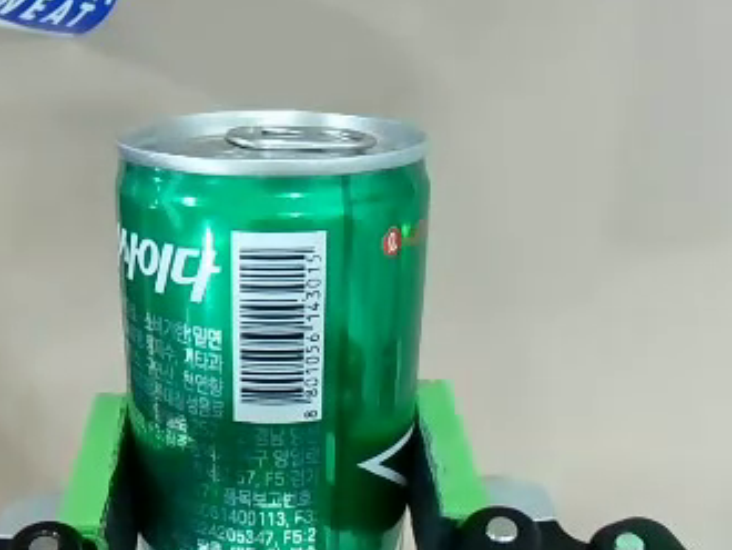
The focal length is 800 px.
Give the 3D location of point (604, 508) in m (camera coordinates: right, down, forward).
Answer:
(0.116, 0.112, 0.365)

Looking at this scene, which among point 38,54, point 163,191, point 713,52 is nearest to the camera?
point 163,191

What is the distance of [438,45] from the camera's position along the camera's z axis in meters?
0.329

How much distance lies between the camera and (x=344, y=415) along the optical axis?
4.75 inches

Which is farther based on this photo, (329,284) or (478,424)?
(478,424)

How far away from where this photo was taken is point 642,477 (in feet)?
1.183

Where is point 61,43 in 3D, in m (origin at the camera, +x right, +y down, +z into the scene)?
(-0.140, -0.107, 0.342)

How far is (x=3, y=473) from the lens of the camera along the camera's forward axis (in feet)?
1.286

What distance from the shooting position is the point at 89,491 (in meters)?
0.113

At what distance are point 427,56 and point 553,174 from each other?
0.240 feet

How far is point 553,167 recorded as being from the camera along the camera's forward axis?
0.335m

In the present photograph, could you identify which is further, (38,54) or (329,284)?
(38,54)

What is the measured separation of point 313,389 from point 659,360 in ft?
0.892

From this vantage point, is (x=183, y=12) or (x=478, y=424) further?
(x=478, y=424)

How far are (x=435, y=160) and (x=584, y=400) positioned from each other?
0.418 feet

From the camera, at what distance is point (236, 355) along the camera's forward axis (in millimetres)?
114

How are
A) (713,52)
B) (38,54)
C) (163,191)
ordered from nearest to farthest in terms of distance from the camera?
(163,191) < (713,52) < (38,54)

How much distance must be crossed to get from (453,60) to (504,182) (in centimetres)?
5.6

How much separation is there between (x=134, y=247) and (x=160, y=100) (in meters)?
0.246

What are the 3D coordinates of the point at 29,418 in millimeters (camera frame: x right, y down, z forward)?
(-170, 76, 383)

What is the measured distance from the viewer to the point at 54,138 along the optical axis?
0.352 m

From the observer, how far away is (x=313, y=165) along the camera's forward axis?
10.9cm
